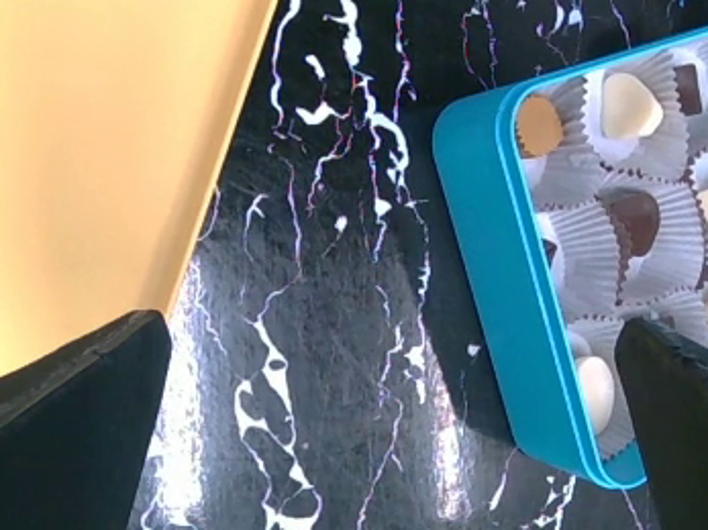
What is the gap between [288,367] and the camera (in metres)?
0.338

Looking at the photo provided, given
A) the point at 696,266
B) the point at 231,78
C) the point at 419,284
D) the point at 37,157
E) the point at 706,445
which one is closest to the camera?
the point at 706,445

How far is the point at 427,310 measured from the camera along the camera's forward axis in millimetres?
365

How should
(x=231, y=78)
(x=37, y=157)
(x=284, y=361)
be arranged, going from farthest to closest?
(x=284, y=361) → (x=231, y=78) → (x=37, y=157)

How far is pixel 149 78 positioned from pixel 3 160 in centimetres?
6.1

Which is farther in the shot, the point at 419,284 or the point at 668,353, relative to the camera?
the point at 419,284

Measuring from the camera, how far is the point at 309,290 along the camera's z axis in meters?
0.341

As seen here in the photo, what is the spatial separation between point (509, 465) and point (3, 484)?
0.326m

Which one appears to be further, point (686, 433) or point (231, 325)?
point (231, 325)

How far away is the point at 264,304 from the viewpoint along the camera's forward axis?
1.092ft

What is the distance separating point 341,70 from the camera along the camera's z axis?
343mm

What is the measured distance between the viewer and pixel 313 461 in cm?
34.5

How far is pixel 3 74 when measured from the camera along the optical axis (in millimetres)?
286

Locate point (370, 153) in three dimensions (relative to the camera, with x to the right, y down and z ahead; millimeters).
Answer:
(7, -49, 350)

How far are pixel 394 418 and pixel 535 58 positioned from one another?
0.187m

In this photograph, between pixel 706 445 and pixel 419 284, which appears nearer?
pixel 706 445

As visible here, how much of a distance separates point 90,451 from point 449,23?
29.5 centimetres

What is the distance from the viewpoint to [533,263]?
12.80 inches

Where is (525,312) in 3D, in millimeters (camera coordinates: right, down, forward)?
(74, 21, 341)

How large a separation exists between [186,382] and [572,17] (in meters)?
0.257

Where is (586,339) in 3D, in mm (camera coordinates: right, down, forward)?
(111, 35, 374)

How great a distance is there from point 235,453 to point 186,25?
17.3 cm

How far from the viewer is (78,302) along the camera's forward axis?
0.300 meters
